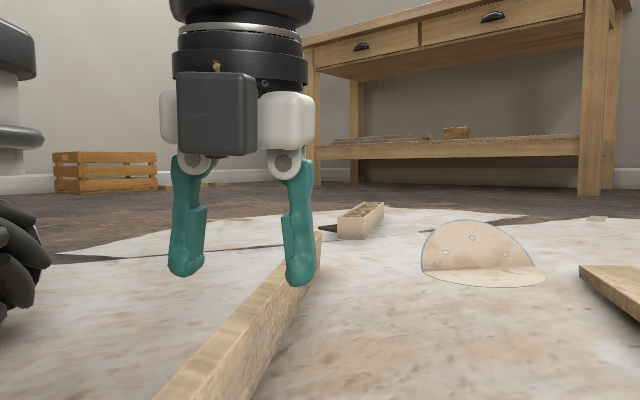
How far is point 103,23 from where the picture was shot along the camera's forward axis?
7.774ft

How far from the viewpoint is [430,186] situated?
7.753 feet

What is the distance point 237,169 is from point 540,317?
291.4 cm

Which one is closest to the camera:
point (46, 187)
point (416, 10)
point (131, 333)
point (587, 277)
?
point (131, 333)

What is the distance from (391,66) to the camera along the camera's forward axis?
7.838 feet

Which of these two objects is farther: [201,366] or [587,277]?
[587,277]

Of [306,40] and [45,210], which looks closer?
[45,210]

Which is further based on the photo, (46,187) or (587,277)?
(46,187)

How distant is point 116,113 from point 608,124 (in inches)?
103.11

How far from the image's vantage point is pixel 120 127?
8.108 feet

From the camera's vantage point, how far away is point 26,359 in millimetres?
297

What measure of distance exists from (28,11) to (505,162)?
265.7cm

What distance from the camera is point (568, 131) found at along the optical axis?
2.140 meters

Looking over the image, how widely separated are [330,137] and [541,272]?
2.722 m

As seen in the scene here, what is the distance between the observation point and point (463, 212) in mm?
1119

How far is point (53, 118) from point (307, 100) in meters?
2.474

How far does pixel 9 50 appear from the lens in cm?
30.0

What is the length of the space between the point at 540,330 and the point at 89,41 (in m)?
2.664

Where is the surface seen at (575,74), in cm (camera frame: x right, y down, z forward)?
(130.1, -63.9, 210.1)

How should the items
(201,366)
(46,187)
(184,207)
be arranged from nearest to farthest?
1. (201,366)
2. (184,207)
3. (46,187)

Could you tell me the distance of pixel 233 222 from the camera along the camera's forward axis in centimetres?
97.9

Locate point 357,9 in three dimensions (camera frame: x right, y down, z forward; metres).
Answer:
(0.265, -1.348, 2.918)

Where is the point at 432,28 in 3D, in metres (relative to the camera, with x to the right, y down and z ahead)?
(0.541, -0.825, 1.984)
